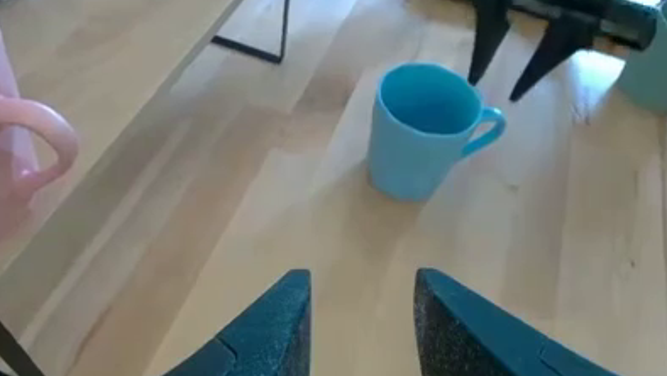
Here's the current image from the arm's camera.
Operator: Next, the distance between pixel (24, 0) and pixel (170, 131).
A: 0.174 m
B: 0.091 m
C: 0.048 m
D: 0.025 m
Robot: A
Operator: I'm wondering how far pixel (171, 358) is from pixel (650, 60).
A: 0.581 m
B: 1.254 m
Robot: A
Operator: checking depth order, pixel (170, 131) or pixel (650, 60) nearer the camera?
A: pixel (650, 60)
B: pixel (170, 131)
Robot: B
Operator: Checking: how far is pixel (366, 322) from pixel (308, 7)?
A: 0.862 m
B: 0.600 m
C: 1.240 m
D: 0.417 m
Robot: D
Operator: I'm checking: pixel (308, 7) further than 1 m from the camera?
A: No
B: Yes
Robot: A
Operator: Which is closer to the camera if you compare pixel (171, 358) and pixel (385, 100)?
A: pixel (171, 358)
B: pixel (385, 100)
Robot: A
